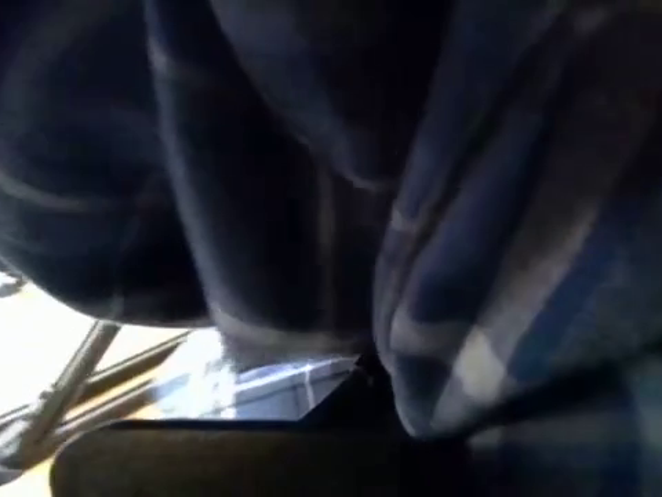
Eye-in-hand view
Could you estimate how far pixel [341, 402] is from the camera? Report lengths in cm.
Answer:
Around 6.3 centimetres.
What is the depth value of pixel [33, 436]? Report lengths in cm.
Answer:
Around 42.4 centimetres.
Report the depth value at pixel [46, 443]. Report lengths in cm.
Answer:
Around 42.8 centimetres.
How far would I have to move to get from pixel [46, 443] to pixel [33, 436] in a straight line? Report lengths in cm.
Answer:
Around 1.2 centimetres.
Can you measure pixel [341, 402] to pixel [57, 418]? Report lengths in cm.
Answer:
Around 47.2 centimetres.
Tell me the distance from the viewpoint to pixel [82, 352]. Report lengths in cm.
Answer:
Around 47.0 centimetres.
